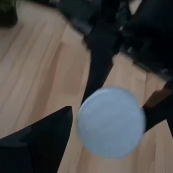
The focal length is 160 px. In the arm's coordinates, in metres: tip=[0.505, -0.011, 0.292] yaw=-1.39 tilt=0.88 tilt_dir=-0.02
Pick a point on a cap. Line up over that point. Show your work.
Cap: at (110, 122)
Spot straight below the gripper: (122, 115)
Offset right in the image ≈ -0.010 m
Offset up in the image ≈ -0.007 m
Image right, in the arm's axes = (cos(yaw), sin(yaw)) = (cos(-1.39), sin(-1.39)) = (0.180, -0.984)
Image up, in the arm's axes = (-sin(yaw), cos(yaw)) = (0.984, 0.180)
Move = offset right × image right + offset up × image up = -0.010 × (0.180, -0.984) + (-0.007) × (0.984, 0.180) = (-0.009, 0.009) m
Target = tip + move = (0.505, -0.011) + (-0.009, 0.009) = (0.496, -0.002) m
Length of the move = √((-0.009)² + 0.009²) = 0.013 m
Lined up before the move (within 0.02 m)? 0.013 < 0.02, so yes
